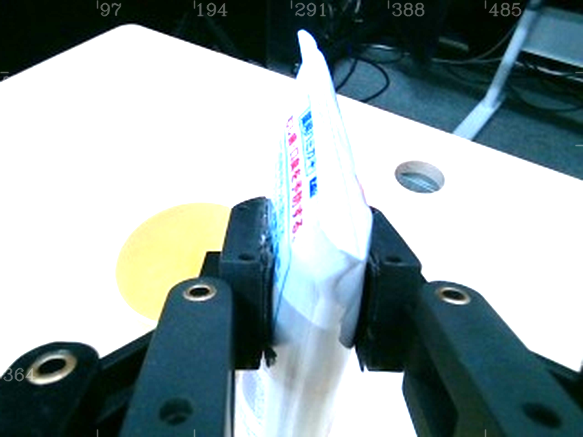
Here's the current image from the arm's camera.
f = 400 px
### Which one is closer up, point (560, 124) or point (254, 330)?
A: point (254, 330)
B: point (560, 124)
A

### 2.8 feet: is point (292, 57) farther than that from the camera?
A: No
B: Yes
B

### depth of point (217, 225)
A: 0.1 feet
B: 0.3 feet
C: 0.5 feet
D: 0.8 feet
D

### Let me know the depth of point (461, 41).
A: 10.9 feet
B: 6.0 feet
B

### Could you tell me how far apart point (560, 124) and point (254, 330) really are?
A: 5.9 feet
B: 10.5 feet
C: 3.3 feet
A

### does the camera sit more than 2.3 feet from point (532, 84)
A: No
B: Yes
B

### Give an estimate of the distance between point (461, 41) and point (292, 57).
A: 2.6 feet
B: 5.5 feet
A

